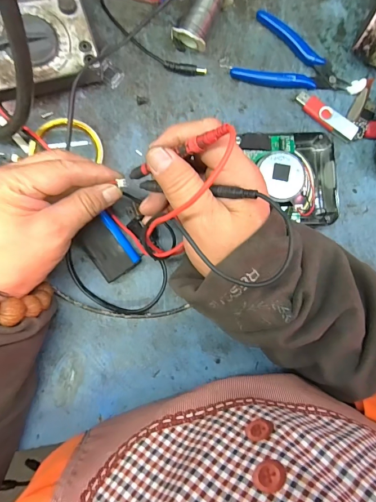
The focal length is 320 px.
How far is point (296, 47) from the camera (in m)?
0.346
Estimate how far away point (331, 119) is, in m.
0.341
